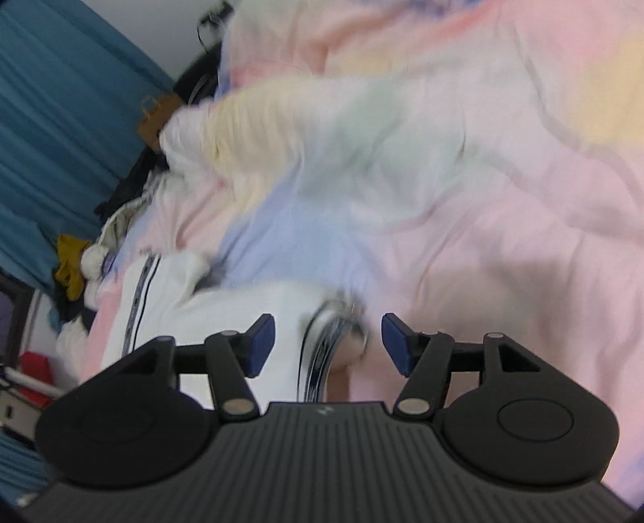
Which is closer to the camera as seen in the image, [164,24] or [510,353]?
[510,353]

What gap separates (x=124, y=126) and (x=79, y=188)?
1.420ft

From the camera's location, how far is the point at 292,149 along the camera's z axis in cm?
30.2

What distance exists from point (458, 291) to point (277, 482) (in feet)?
0.531

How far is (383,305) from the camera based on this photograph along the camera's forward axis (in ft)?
0.704

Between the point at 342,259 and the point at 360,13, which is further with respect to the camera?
the point at 360,13

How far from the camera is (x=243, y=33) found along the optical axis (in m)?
0.461

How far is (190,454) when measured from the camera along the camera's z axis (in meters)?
0.041

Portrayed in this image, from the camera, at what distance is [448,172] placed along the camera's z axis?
190 mm

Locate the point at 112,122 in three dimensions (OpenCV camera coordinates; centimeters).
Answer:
(-119.3, -71.5, 122.9)

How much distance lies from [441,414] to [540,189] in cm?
17.2

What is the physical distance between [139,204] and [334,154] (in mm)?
1107

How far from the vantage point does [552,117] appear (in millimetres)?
170

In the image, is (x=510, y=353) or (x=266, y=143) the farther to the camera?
(x=266, y=143)

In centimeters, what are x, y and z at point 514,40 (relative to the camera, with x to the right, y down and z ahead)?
(20.1, -22.6, 21.3)

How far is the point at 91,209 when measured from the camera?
1.226m

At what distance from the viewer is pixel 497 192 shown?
0.168 m
